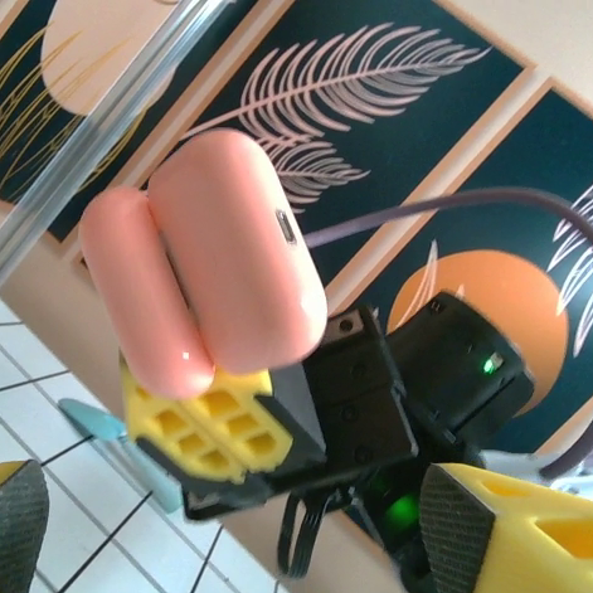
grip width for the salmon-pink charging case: 5.1 centimetres
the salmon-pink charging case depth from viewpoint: 11.8 centimetres
